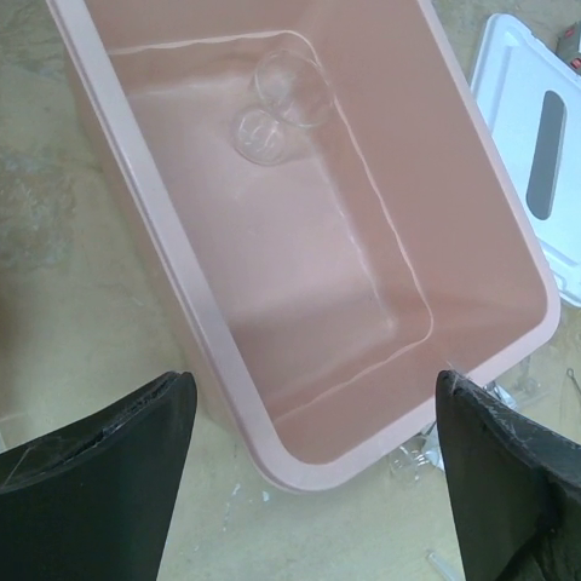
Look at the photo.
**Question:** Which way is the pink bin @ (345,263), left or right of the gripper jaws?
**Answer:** right

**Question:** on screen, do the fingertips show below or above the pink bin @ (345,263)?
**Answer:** below

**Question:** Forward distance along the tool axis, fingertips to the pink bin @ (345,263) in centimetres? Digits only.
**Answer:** 22.0

